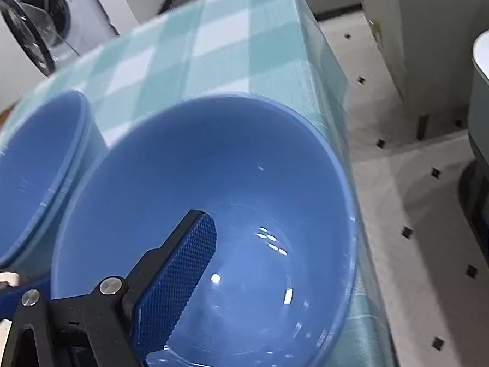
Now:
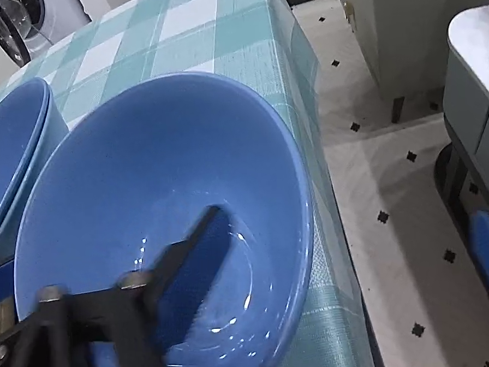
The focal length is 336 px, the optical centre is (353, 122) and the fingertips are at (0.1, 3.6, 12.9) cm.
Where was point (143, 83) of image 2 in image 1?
[183, 100]
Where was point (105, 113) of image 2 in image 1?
[145, 129]
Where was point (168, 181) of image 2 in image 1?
[206, 194]
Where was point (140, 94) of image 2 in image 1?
[180, 111]
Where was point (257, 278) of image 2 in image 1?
[297, 287]
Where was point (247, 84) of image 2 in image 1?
[284, 104]
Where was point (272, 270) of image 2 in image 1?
[313, 280]
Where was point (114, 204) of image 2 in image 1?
[153, 216]
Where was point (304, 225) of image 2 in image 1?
[350, 237]
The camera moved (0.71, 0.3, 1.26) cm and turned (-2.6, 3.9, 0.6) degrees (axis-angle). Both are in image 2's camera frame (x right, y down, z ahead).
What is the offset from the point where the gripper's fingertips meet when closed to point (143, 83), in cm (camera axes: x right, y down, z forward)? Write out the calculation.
In image 1: (183, 100)
Lens distortion: too large to triangulate
Estimated depth ≈ 15.4 cm
Right of the camera ≈ -11.3 cm
Down from the camera ≈ -2.1 cm
From the fingertips = (right, down, depth) - fingertips = (-11.3, -2.1, 15.4) - (0.1, 3.6, 12.9) = (-11.4, -5.7, 2.5) cm
Would closing now pinch that exact spot? no
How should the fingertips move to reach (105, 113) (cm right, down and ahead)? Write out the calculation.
In image 1: (145, 129)
Lens distortion: too large to triangulate
Estimated depth ≈ 15.1 cm
Right of the camera ≈ -14.0 cm
Down from the camera ≈ -0.5 cm
From the fingertips = (right, down, depth) - fingertips = (-14.0, -0.5, 15.1) - (0.1, 3.6, 12.9) = (-14.1, -4.1, 2.2) cm
Would closing now pinch that exact spot? no
